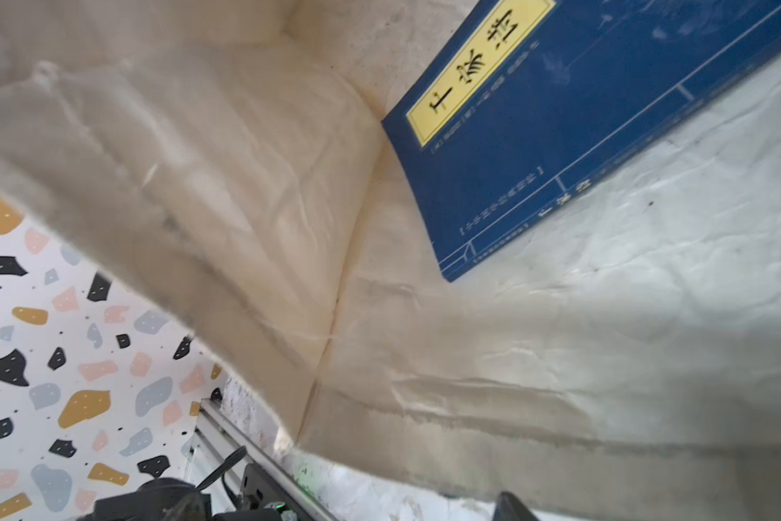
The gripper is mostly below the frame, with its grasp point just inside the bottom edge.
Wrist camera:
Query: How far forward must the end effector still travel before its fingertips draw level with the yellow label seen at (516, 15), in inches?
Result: Roughly 6.0 inches.
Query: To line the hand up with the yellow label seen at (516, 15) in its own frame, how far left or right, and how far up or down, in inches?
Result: 3.1 inches to the right, 5.0 inches up.
